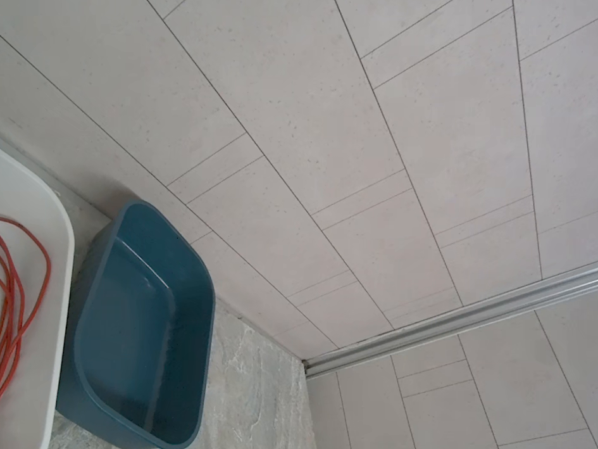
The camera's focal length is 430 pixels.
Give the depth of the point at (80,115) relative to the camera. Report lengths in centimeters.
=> 43.7
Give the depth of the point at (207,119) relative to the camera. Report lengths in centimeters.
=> 47.2
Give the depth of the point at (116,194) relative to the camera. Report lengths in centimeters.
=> 51.5
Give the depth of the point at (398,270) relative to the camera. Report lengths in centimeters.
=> 73.4
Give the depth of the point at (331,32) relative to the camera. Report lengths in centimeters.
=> 43.3
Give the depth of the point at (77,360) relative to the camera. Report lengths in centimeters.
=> 29.8
